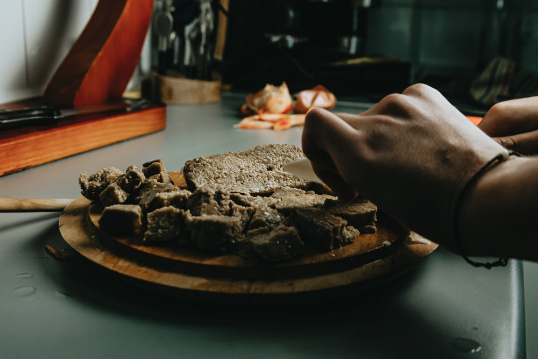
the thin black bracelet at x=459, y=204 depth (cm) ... 41
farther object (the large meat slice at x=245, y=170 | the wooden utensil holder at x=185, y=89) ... wooden utensil holder
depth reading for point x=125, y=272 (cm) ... 45
